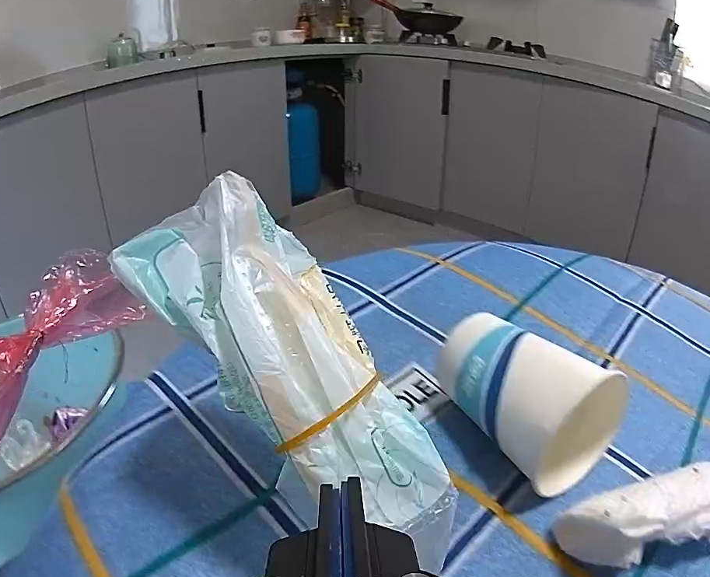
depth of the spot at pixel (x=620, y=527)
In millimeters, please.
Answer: ~150 mm
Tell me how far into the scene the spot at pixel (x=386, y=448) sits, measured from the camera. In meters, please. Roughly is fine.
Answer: ~0.13 m
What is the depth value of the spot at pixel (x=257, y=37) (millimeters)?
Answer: ~1828 mm
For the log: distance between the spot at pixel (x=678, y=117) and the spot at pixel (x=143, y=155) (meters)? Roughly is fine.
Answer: ~1.74 m
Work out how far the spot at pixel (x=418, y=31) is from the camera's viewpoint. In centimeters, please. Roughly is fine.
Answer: ~196 cm
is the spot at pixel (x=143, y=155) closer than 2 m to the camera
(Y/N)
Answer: Y
